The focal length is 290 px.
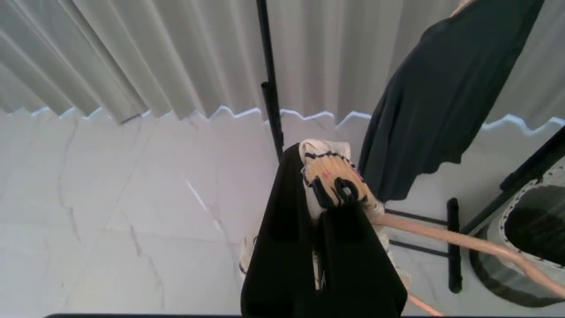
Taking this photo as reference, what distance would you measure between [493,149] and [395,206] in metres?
0.634

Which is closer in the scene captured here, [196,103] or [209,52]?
[209,52]

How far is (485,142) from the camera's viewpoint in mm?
1478

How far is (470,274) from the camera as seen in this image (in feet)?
3.637

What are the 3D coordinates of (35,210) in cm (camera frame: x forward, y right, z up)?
(148.7, -129.3, -26.3)

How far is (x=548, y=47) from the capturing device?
3.812 ft

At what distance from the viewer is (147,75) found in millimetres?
1509

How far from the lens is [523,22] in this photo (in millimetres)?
455

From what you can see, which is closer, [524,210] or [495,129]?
[524,210]

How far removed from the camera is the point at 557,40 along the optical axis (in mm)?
1134

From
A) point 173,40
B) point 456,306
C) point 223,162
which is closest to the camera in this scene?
point 456,306

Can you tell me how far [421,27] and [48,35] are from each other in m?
1.682

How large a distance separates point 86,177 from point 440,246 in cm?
179.6

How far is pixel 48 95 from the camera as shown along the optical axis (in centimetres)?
175.2

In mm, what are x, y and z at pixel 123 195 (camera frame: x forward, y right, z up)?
(1481, -822, -182)

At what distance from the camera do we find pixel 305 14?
3.888 feet

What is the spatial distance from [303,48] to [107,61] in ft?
3.323

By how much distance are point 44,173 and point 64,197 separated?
252 millimetres

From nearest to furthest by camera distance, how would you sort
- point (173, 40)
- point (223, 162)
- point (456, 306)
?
1. point (456, 306)
2. point (173, 40)
3. point (223, 162)

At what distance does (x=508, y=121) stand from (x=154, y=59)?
187.9cm

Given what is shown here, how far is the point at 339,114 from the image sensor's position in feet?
5.207

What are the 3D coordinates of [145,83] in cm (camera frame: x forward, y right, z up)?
(155.7, -74.3, 42.3)

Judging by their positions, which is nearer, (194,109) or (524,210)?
(524,210)
